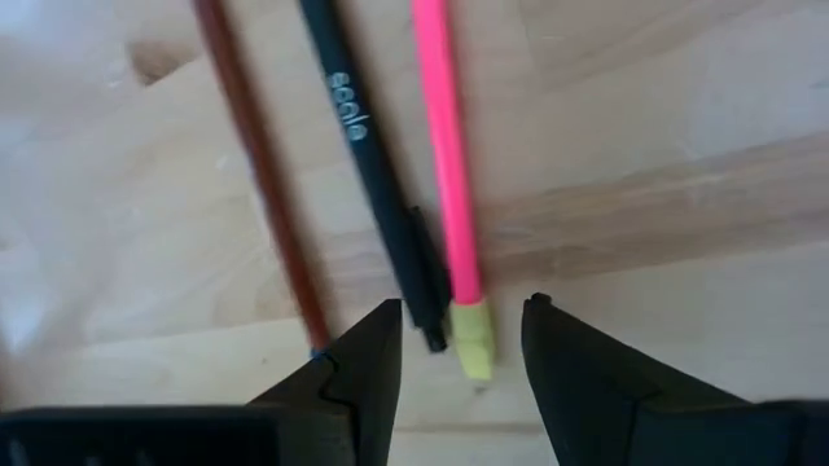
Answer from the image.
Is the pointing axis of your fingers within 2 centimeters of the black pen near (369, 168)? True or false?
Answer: false
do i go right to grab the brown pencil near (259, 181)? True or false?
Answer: false
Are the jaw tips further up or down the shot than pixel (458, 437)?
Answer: up
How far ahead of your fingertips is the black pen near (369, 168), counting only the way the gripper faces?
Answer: 1.9 centimeters
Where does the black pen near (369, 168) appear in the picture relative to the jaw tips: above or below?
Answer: above
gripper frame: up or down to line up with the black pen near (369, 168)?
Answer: up
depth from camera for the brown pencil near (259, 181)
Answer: 14.2 centimeters
